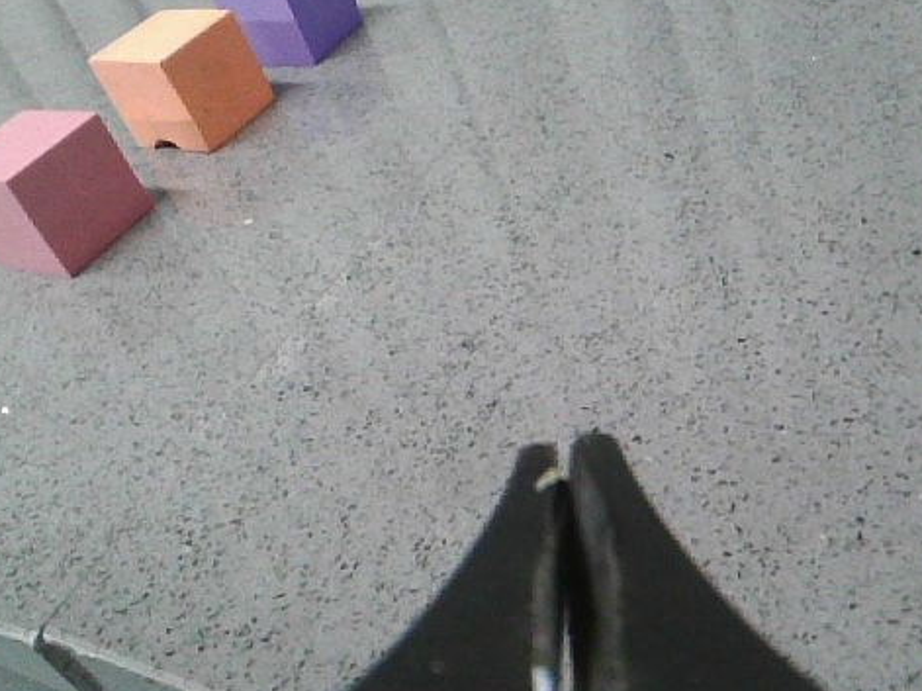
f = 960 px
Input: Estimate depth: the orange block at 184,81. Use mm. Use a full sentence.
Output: The z-distance from the camera to the orange block at 184,81 is 524 mm.
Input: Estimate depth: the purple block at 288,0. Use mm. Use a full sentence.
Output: The z-distance from the camera to the purple block at 288,0 is 582 mm.
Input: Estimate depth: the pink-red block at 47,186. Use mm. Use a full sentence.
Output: The z-distance from the camera to the pink-red block at 47,186 is 456 mm.
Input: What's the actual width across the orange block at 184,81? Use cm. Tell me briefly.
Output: The orange block at 184,81 has a width of 8.3 cm.
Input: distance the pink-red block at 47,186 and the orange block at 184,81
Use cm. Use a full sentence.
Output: In the real scene, the pink-red block at 47,186 and the orange block at 184,81 are separated by 9.9 cm, point to point.
